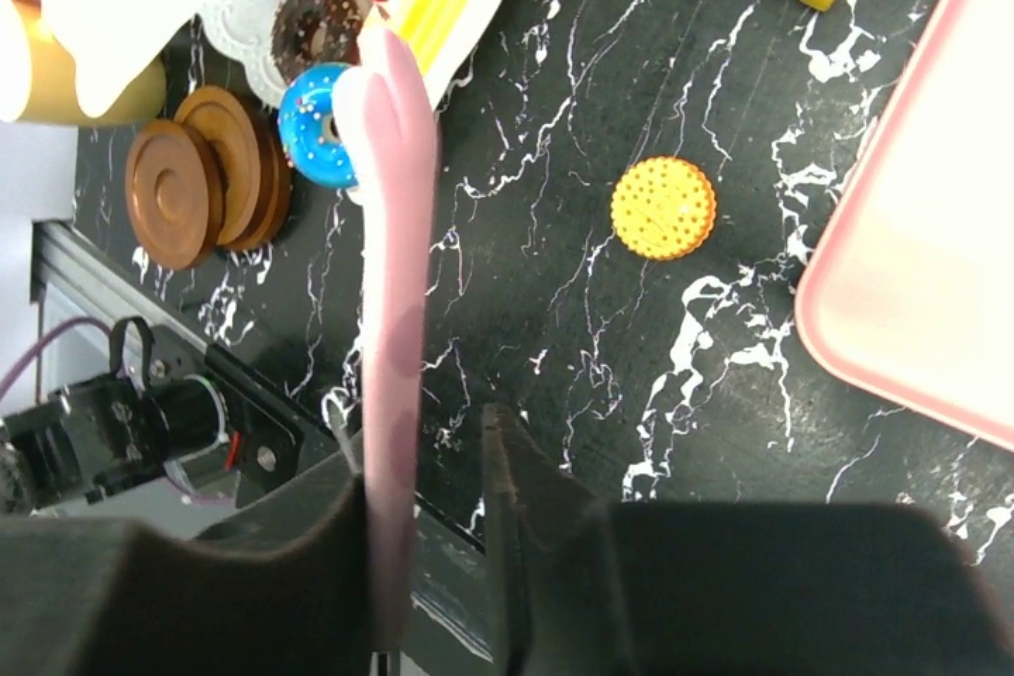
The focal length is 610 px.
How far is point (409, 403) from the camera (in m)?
0.092
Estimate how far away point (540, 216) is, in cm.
33.4
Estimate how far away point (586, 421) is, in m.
0.341
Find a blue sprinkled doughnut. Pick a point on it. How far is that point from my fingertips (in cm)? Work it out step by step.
Where the fingertips would meet: at (442, 416), depth ≈ 14.9 cm
Blue sprinkled doughnut: at (303, 126), depth ≈ 34.0 cm
Ahead = object depth − fingertip depth = 34.0 − 14.9 = 19.1 cm
Right of the fingertips ≈ -8.8 cm
Down from the fingertips ≈ -13.9 cm
Total distance = √(ahead² + right² + down²) = √(19.1² + (-8.8)² + (-13.9)²) = 25.2 cm
